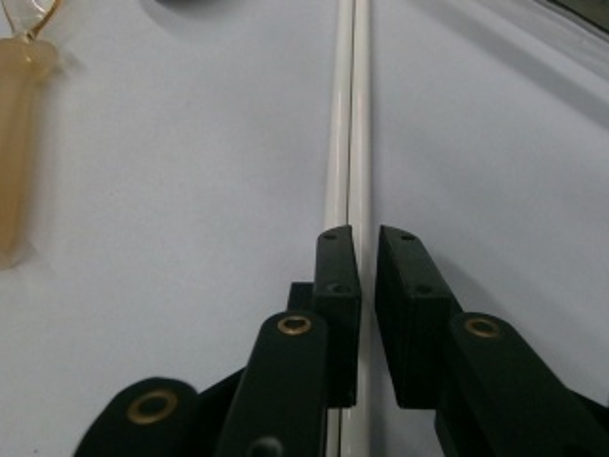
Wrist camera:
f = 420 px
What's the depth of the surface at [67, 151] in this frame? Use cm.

It's 14.1 centimetres away.

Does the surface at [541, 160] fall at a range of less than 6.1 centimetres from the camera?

nope

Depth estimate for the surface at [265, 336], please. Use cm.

It's 6.6 centimetres away.

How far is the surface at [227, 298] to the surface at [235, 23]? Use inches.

3.9 inches or so.

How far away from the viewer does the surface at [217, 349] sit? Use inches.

4.5 inches from the camera.

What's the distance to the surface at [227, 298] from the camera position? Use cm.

Approximately 11.9 centimetres.

